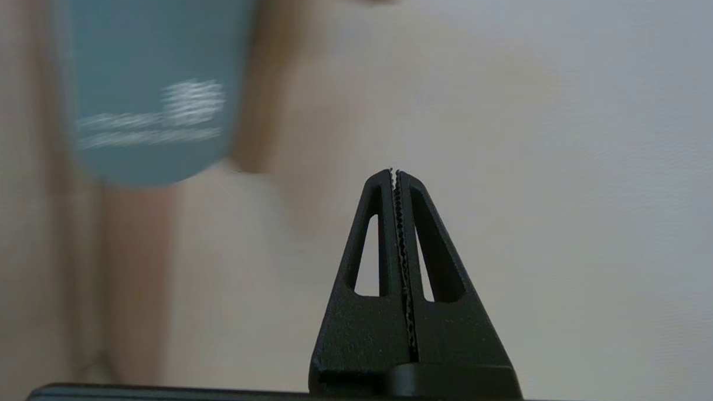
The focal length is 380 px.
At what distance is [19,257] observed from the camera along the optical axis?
601mm

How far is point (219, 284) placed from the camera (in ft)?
1.09

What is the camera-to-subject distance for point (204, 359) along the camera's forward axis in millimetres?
404

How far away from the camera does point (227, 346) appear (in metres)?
0.36

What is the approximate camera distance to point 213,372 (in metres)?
0.40

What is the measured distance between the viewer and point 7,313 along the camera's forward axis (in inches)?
25.13

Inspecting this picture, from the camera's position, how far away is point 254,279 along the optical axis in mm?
302
